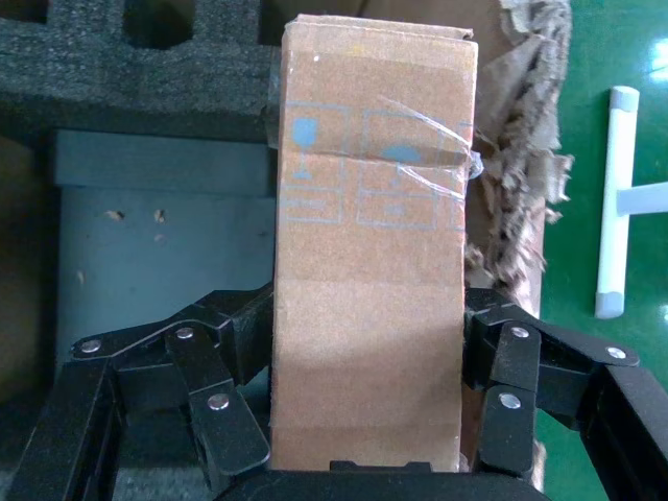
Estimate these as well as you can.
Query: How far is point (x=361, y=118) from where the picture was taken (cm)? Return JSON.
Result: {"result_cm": 12.5}
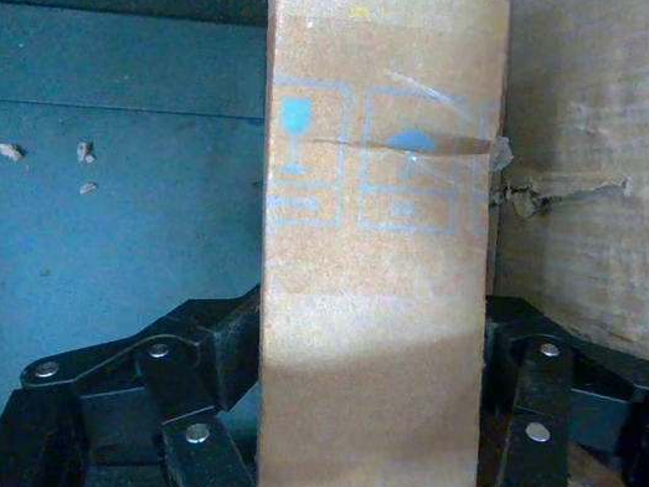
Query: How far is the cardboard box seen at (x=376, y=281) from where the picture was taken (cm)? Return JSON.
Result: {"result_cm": 12.4}
